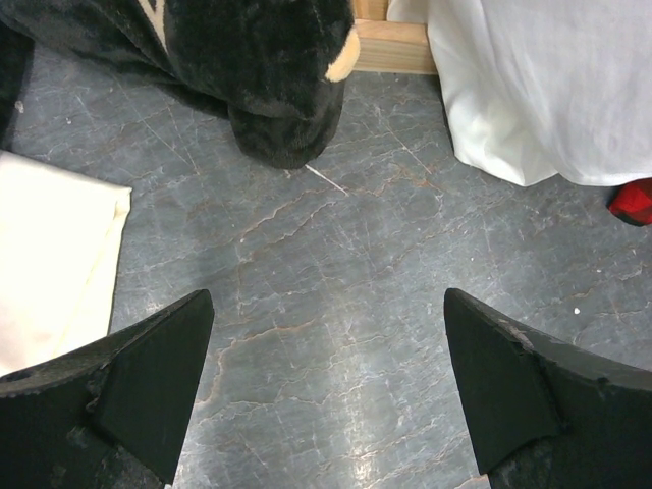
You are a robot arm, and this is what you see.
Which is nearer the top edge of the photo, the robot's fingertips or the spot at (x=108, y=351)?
the robot's fingertips
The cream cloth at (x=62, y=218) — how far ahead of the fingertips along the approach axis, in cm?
approximately 11.9cm
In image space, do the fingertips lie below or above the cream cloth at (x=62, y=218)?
below
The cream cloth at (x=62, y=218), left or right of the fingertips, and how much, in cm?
19.4cm to the left
